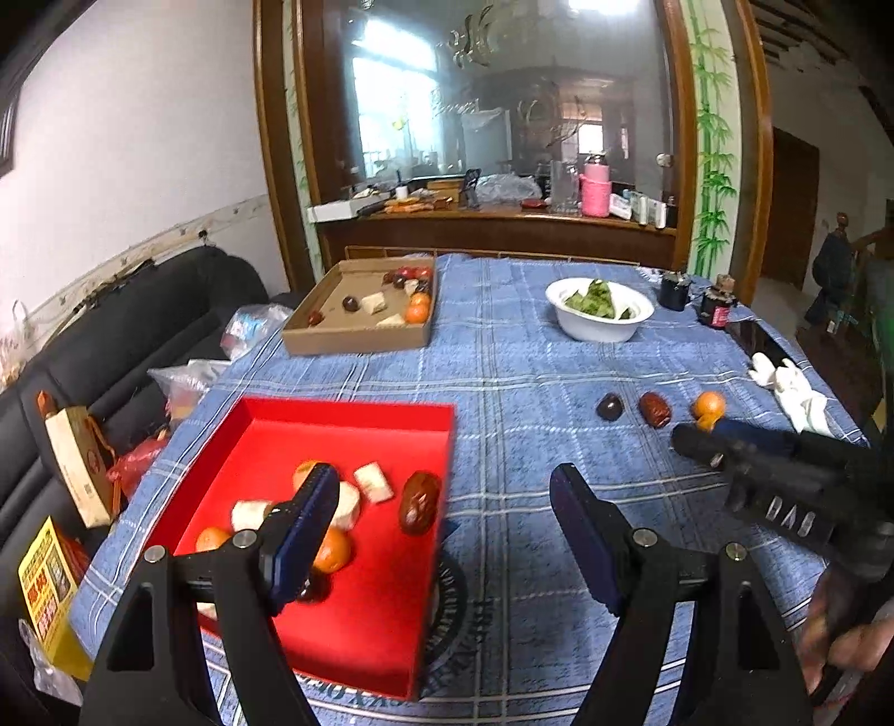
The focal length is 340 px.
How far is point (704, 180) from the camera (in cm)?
68.2
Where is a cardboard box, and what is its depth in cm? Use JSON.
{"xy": [357, 334], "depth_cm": 42.8}
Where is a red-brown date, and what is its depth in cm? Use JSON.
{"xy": [655, 409], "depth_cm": 28.9}
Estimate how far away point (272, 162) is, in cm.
107.8
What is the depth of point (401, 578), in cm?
20.2
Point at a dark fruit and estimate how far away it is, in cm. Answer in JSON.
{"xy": [608, 406], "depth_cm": 30.6}
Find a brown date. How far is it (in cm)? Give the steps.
Location: (419, 502)
Edge pixels: (401, 499), (438, 507)
Span in pixels = sqrt((438 - 401)**2 + (507 - 499)**2) = 38 px
Physical span ~ 2.7 cm
Depth = focal length * physical span / span in pixels = 340 * 2.7 / 38 = 24.2 cm
